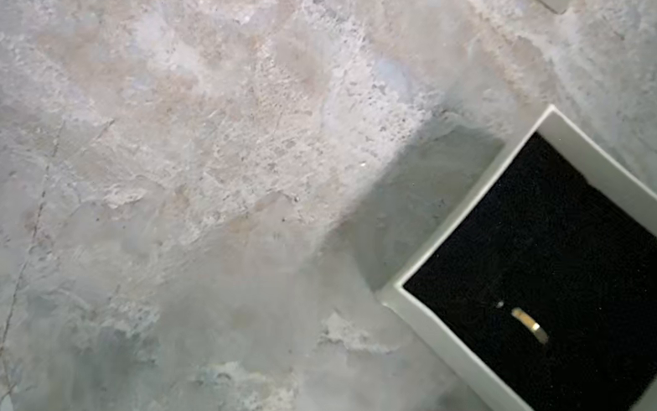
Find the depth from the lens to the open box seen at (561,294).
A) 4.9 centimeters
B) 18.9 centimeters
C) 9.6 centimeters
B)
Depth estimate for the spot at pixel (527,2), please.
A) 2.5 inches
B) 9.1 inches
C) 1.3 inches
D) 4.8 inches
B)
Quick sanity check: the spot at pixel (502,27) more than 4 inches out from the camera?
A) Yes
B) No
A)
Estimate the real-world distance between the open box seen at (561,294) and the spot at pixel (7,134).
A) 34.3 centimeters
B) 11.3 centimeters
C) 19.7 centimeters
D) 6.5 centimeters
C)
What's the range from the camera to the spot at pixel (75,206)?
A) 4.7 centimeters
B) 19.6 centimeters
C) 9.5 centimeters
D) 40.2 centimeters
B)
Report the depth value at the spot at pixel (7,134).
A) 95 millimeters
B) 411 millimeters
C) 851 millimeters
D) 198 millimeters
D)
